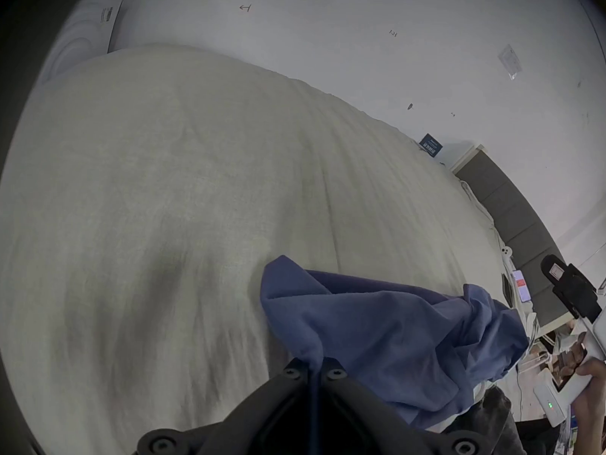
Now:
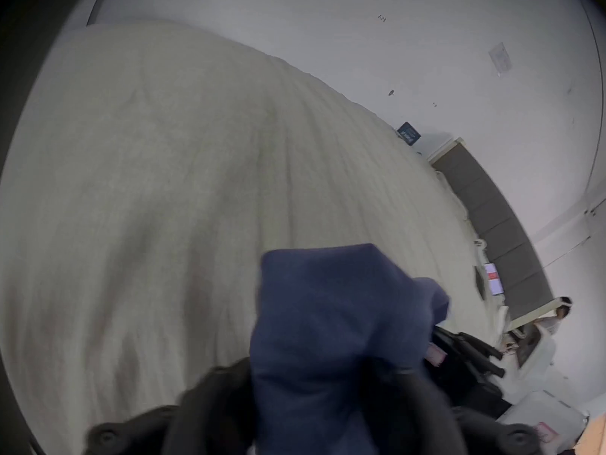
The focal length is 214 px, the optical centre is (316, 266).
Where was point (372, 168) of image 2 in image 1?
[399, 188]
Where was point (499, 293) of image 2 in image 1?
[527, 299]
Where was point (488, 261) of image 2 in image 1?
[515, 268]
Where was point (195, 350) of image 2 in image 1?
[270, 349]
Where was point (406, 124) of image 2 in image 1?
[428, 136]
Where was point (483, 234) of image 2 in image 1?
[509, 241]
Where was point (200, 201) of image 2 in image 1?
[263, 231]
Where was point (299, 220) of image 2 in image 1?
[341, 244]
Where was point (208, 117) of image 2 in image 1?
[255, 154]
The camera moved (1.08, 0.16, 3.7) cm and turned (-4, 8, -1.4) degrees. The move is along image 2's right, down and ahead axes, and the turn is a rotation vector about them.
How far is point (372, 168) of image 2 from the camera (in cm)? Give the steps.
Match in image 1: (399, 188)
Lens distortion: too large to triangulate
Depth by eye ≈ 36.9 cm
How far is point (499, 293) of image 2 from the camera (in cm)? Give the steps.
Match in image 1: (527, 299)
Lens distortion: too large to triangulate
Depth by eye ≈ 77.5 cm
